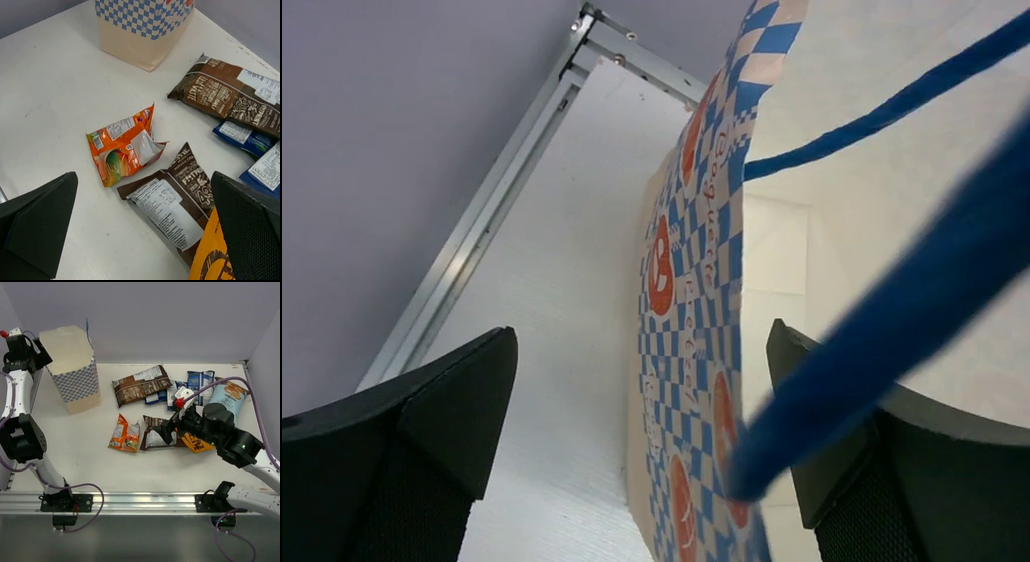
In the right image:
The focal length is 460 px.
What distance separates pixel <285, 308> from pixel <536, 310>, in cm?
16.9 cm
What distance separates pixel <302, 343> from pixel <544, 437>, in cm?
17.5 cm
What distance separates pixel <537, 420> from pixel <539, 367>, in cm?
4.1 cm
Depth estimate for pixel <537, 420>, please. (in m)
0.359 m
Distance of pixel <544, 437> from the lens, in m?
0.358 m
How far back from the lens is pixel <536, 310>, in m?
0.368 m
